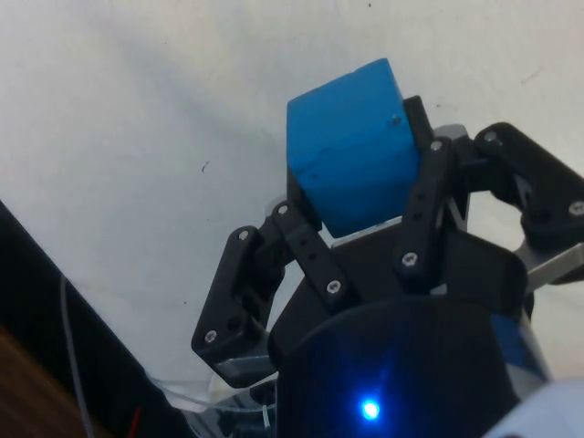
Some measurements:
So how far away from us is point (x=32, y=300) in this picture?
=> Around 739 millimetres
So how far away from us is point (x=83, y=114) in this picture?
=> Around 514 millimetres
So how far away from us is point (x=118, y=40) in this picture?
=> Around 462 millimetres
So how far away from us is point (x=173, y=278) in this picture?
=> Around 660 millimetres
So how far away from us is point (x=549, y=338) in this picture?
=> Around 664 millimetres
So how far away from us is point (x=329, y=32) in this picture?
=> Around 439 millimetres
